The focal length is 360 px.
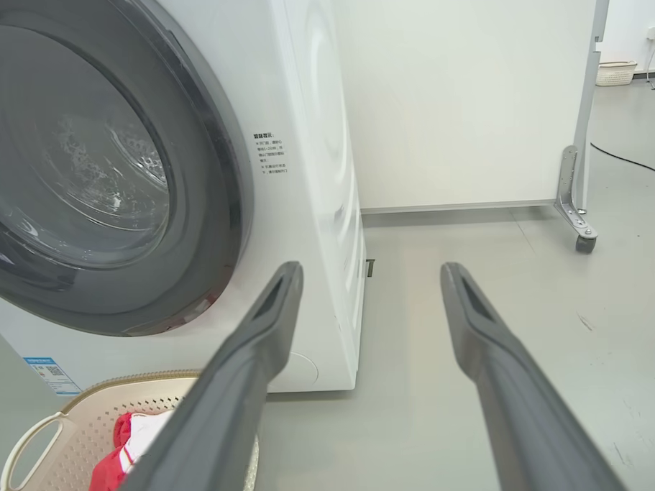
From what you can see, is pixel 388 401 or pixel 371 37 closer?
pixel 388 401

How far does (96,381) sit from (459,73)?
3.119 ft

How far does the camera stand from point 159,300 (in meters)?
0.459

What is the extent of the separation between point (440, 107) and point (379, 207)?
0.316 meters

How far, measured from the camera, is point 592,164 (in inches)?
47.69

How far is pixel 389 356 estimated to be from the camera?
66.1 centimetres

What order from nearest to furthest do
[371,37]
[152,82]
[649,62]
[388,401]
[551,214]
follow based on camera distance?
1. [152,82]
2. [388,401]
3. [371,37]
4. [551,214]
5. [649,62]

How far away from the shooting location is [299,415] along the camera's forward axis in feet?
1.941

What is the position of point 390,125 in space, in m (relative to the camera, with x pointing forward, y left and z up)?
(0.877, -0.155, 0.302)

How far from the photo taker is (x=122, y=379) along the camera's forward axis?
0.539 metres

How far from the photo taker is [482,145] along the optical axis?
86.5 cm

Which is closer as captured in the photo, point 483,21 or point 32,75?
point 32,75

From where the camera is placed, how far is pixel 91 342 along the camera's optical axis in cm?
58.1

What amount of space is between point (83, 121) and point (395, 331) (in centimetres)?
59.8

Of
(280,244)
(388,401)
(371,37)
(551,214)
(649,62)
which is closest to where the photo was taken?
(280,244)

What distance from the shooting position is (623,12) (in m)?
1.985

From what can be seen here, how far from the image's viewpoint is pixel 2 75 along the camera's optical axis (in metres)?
0.395

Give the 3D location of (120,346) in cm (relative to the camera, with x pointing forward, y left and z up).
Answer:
(57.6, 32.1, -15.6)

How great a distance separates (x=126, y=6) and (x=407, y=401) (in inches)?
23.85

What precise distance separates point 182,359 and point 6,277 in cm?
25.5

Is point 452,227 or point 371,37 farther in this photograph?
point 452,227

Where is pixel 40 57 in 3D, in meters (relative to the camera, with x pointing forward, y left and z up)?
(0.366, 0.291, 0.190)

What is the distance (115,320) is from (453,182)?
810 mm
